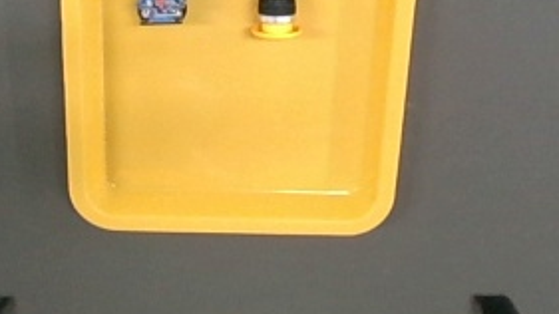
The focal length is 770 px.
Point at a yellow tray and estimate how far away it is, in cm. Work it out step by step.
Location: (205, 128)
Edges: (62, 17), (410, 29)
Apparent span = √((410 − 62)² + (29 − 17)²) = 348 px
Physical span ≈ 26.7 cm
Distance = focal length × physical span ÷ apparent span = 770 × 26.7 ÷ 348 = 59.1 cm
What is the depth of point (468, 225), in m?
0.681
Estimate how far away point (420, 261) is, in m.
0.690
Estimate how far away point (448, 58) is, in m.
0.633
